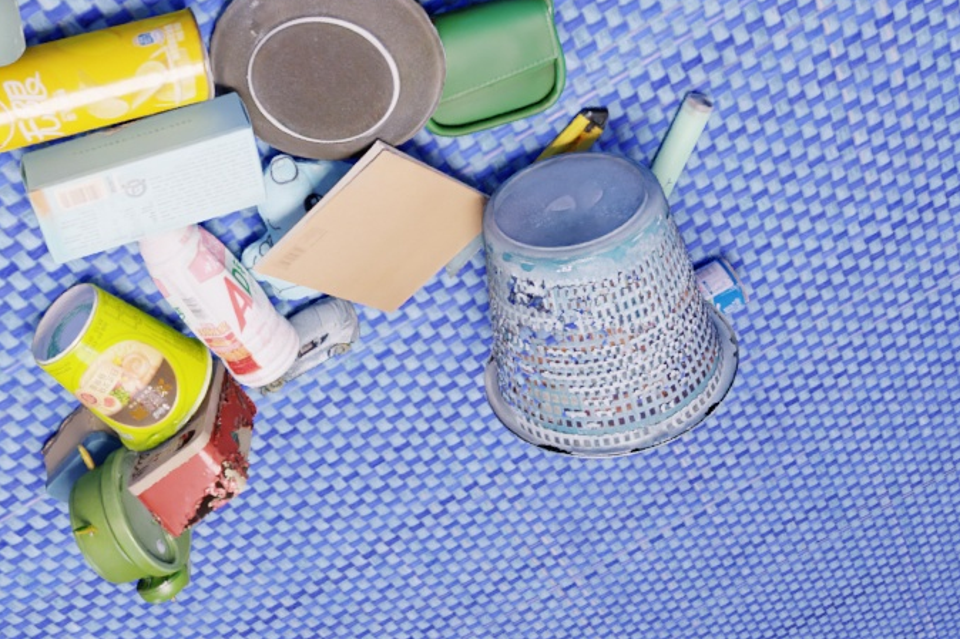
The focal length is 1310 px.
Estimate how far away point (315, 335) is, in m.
1.165
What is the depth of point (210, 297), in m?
1.059
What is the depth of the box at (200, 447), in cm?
114.0
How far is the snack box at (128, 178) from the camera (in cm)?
98.1
